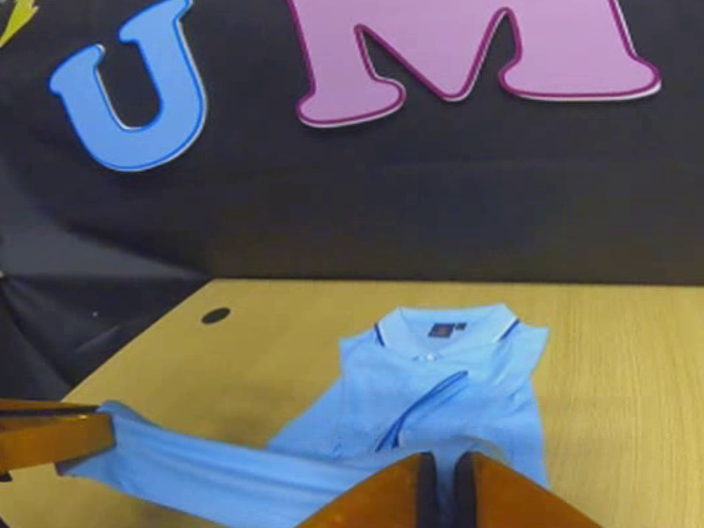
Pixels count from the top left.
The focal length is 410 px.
From the lens, the shirt at column 439, row 373 is about 0.445 m away.
From the lens, the point at column 642, row 265 is about 0.446 m away.
By my estimate, the point at column 526, row 267 is 0.539 m from the camera.
The point at column 151, row 483 sits 0.156 m from the camera.
The point at column 459, row 95 has a depth from the camera of 0.371 m.
